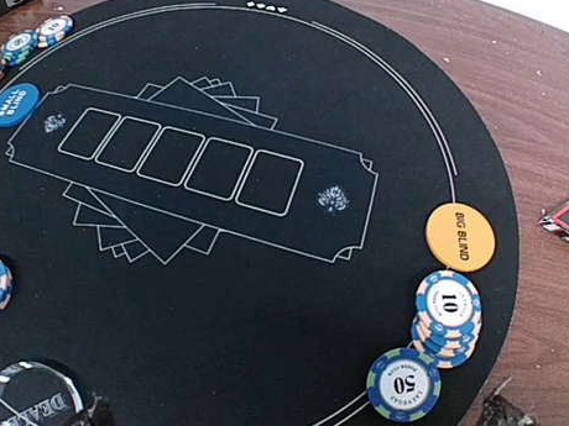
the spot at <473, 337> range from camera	211 millimetres
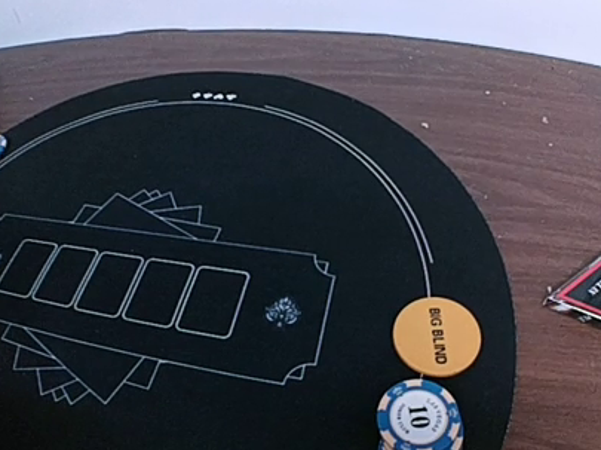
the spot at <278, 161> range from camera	366 millimetres
